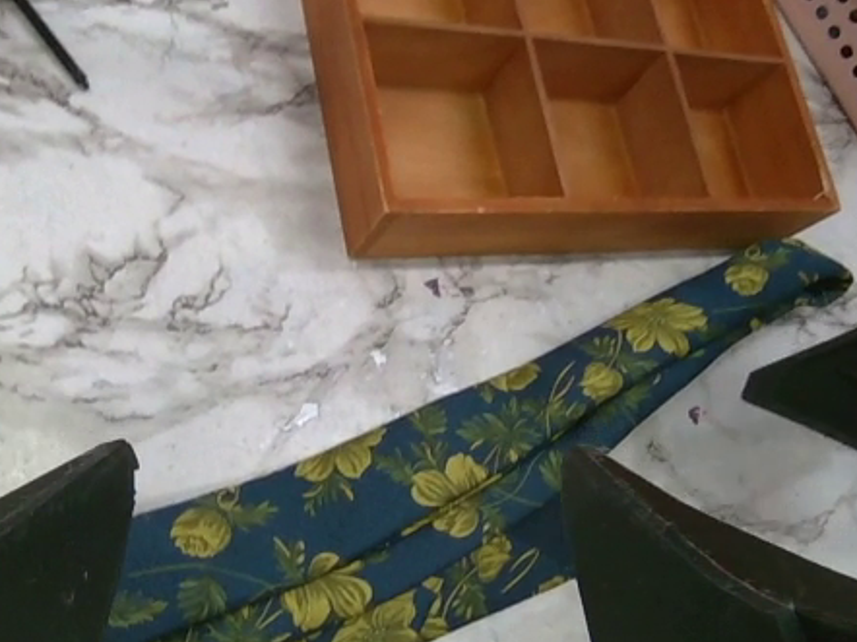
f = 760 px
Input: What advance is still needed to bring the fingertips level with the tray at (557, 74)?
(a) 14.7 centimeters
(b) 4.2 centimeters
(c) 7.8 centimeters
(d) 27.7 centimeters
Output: d
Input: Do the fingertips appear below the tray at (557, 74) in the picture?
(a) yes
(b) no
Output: a
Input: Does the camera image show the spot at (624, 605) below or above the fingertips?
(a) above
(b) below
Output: b
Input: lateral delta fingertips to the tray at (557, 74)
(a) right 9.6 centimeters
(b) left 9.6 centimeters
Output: a
